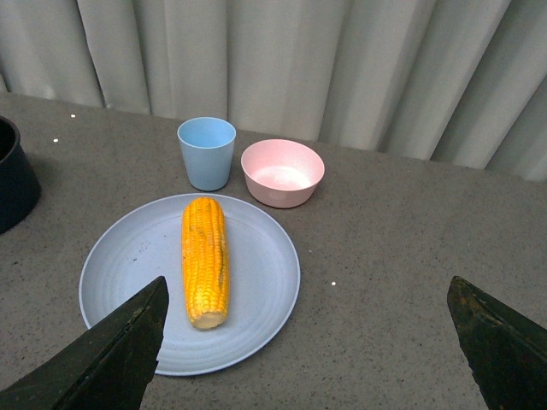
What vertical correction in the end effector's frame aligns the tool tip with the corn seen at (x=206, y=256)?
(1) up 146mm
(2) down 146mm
(2) down 146mm

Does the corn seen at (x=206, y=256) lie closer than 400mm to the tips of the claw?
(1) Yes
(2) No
(1) Yes

